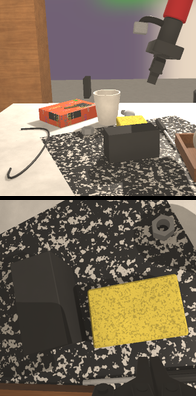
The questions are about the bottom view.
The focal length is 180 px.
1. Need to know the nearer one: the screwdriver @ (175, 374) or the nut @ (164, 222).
screwdriver
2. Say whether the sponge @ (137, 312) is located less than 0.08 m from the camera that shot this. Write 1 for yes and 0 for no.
0
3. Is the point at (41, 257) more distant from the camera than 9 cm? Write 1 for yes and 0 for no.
1
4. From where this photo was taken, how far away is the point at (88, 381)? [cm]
21.7
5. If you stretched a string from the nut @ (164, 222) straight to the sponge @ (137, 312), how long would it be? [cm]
12.4
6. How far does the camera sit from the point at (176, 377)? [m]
0.186
